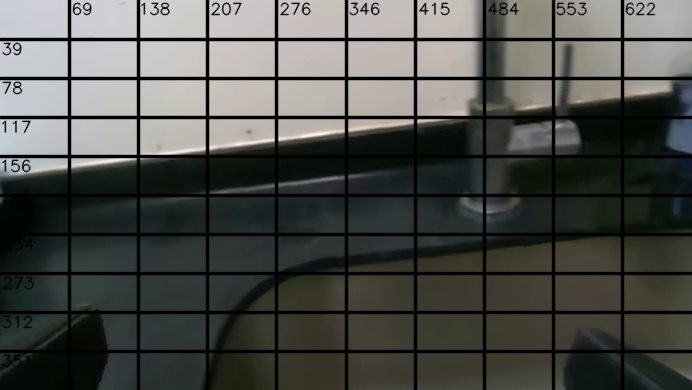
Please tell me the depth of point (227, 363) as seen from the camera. 31.4 cm.
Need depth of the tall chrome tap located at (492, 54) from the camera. 35.8 cm.
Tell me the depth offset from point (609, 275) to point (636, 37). 7.5 cm.
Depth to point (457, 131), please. 47.5 cm.
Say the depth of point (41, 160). 49.6 cm.
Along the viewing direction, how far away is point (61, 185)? 49.6 cm.
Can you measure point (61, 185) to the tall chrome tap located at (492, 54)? 44.5 cm.
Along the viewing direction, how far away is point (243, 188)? 50.0 cm.
